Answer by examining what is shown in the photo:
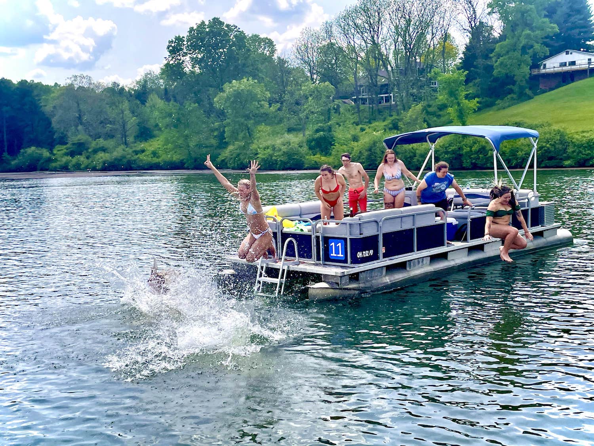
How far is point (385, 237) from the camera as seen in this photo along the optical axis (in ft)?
41.5

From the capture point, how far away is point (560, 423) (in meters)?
6.96

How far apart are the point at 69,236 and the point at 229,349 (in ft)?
54.1

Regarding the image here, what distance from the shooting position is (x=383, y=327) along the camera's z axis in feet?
34.9

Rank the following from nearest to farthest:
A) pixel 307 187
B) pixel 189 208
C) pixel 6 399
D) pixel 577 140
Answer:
1. pixel 6 399
2. pixel 189 208
3. pixel 307 187
4. pixel 577 140

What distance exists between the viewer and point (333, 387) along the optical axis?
814cm

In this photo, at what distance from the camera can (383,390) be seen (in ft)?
26.3

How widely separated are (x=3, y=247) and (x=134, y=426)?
16.6 meters

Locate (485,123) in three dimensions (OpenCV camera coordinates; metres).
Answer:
(23.04, -12.11, 75.12)

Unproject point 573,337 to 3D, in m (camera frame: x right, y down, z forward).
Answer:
(4.41, 1.83, 9.80)

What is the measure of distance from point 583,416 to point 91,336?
25.3 ft

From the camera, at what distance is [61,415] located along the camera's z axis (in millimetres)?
7680

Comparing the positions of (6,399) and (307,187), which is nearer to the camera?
(6,399)

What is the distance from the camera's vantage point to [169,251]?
19.1 metres

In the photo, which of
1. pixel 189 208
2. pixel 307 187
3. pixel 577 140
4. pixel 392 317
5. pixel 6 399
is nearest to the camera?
pixel 6 399

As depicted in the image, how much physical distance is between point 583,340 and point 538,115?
69.3 metres

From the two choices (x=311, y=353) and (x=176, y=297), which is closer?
(x=311, y=353)

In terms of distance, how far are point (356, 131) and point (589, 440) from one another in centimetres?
7484

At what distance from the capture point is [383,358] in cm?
916

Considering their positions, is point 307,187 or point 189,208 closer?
point 189,208

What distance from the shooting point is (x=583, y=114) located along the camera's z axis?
2697 inches

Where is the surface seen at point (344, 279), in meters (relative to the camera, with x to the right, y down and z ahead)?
(0.93, 1.10, 11.98)

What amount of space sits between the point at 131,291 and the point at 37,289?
2.80m
